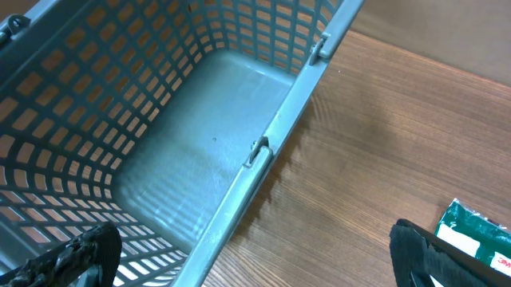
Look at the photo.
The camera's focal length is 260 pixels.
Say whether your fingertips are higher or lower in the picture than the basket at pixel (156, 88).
lower
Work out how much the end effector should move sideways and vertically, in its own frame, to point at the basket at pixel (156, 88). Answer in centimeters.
16.9 centimeters left / 3.6 centimeters down
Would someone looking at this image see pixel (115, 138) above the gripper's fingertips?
yes
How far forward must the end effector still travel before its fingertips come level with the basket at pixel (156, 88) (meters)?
0.367 meters
